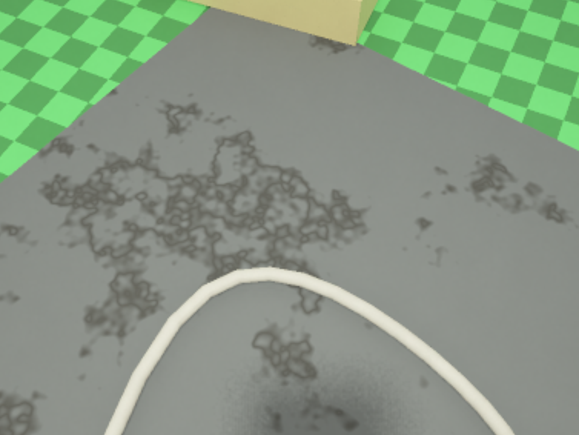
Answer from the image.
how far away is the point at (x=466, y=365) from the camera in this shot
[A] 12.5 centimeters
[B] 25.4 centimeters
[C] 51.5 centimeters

[B] 25.4 centimeters

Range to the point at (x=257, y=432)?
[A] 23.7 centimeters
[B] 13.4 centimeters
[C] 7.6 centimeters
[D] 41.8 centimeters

[A] 23.7 centimeters

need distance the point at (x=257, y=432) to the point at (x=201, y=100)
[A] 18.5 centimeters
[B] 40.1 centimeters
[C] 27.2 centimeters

[A] 18.5 centimeters

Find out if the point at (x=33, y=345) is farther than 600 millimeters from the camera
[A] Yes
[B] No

[B] No

